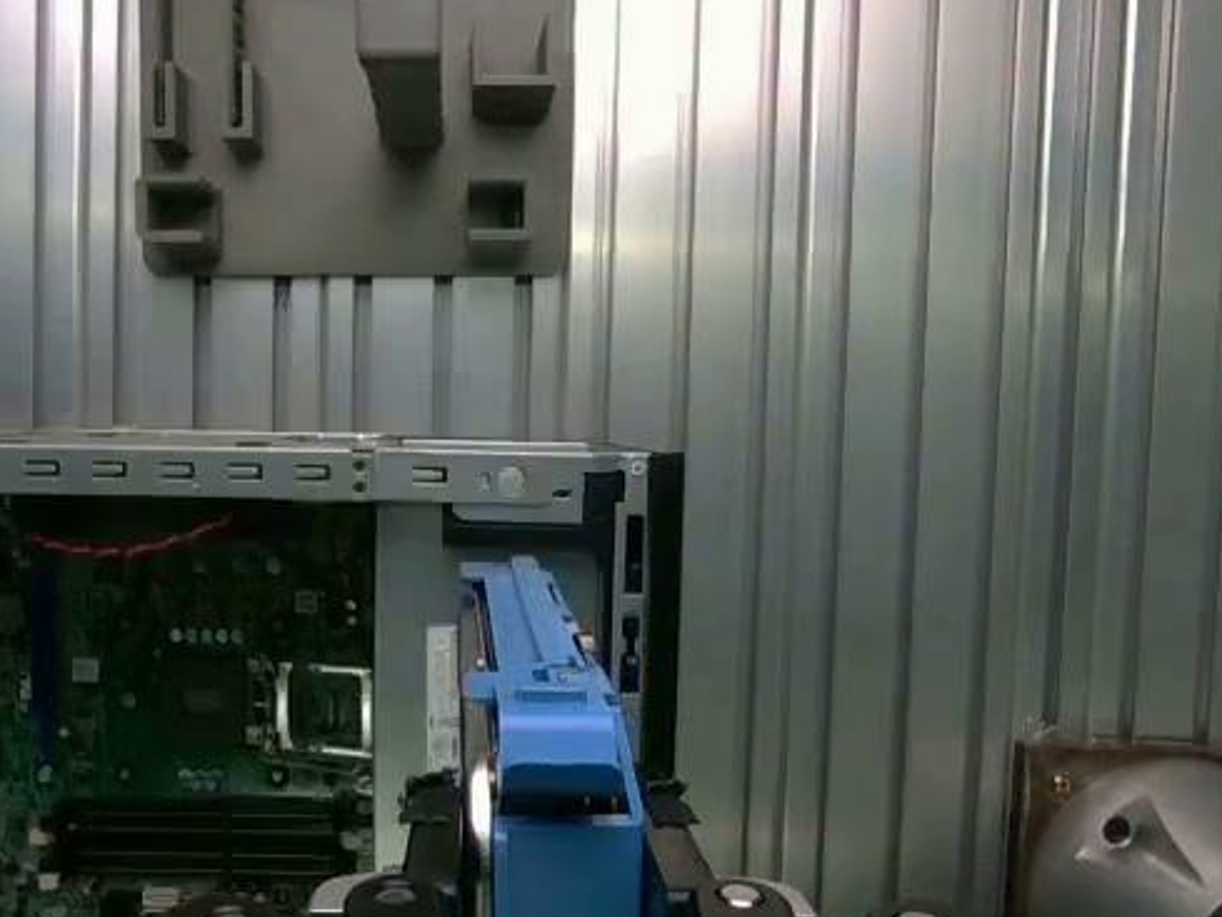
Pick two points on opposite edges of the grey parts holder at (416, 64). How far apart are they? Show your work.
True size ~ 20.3 cm
Opposite edges: (143, 64), (571, 64)
Apparent size = 571 - 143 = 428 px
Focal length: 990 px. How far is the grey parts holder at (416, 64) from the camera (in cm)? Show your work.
Distance from the camera = focal length * true size / apparent size = 990 * 20.3 / 428 = 47.0 cm
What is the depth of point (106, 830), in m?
0.478
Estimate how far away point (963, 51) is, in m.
0.486
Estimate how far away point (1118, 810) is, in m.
0.477
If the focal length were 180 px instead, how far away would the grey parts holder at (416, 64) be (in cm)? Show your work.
Distance from the camera = focal length * true size / apparent size = 180 * 20.3 / 428 = 8.5 cm
